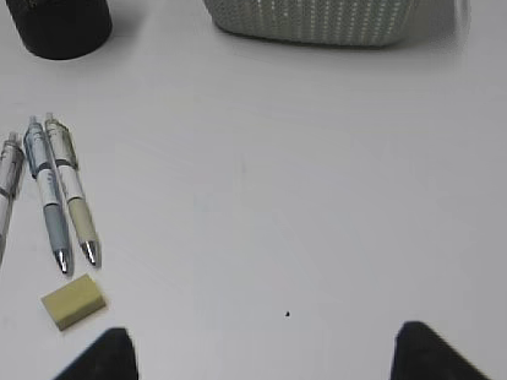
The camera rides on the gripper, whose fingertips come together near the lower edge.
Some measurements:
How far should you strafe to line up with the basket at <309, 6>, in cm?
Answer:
The lateral offset of the basket at <309, 6> from the gripper fingertips is 3.8 cm right.
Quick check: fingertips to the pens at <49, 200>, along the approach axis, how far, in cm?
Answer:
The gripper's remaining advance to be level with the pens at <49, 200> is 27.4 cm.
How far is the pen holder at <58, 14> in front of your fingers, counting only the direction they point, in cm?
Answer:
Ignoring sideways offset, the pen holder at <58, 14> is ahead of the fingertips along the tool axis by 38.5 cm.
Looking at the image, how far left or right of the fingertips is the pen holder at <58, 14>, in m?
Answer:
With respect to the gripper tips, the lateral displacement of the pen holder at <58, 14> is 0.148 m left.
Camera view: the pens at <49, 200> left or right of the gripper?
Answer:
The side of the gripper that the pens at <49, 200> is on is the left.
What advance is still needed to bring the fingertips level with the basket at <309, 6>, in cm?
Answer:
In the pointing direction, the distance still to close between the jaws and the basket at <309, 6> is 38.4 cm.
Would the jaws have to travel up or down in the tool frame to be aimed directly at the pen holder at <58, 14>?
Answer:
In the gripper frame, the vertical direction toward the pen holder at <58, 14> is up.
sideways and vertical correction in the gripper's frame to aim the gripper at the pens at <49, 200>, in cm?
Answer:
Aligning the claw with the pens at <49, 200> in the gripper's own frame takes 13.7 cm left and 6.0 cm down.
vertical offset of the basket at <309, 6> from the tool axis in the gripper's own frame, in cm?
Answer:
The TCP, moving up or down in the gripper frame to center on the basket at <309, 6>, needs to go 5.1 cm up.
